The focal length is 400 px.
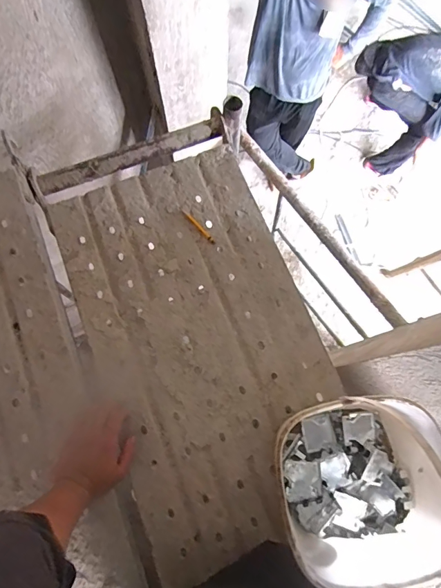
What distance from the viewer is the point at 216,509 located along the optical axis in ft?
2.146

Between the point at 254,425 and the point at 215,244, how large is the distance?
1.129 feet

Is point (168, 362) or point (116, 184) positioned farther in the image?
point (116, 184)

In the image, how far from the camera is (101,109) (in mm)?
1133

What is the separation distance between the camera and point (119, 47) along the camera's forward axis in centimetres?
102.6

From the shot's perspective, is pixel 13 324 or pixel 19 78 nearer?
pixel 13 324

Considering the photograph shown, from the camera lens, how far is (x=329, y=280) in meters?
2.506

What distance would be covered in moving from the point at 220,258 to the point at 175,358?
8.31 inches

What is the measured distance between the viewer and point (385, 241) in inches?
95.29

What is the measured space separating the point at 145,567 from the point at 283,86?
177.2 centimetres

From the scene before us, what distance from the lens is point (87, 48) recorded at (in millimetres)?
952

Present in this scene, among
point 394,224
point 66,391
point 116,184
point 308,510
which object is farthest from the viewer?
point 394,224

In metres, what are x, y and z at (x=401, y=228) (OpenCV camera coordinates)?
(1.100, -0.396, 2.434)

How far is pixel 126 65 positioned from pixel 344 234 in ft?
5.625

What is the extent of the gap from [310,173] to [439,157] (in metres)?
0.806

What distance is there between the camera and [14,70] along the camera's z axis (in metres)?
0.898

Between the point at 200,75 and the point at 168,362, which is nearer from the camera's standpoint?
the point at 168,362

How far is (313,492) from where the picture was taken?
0.631 metres

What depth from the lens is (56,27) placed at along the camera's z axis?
34.19 inches

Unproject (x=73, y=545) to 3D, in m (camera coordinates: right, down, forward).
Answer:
(-0.227, 0.389, 0.621)

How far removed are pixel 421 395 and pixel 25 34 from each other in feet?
3.485

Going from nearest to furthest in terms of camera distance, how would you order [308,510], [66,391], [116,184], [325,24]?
[308,510] → [66,391] → [116,184] → [325,24]

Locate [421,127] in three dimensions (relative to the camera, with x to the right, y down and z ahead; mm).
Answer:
(1072, -888, 2144)
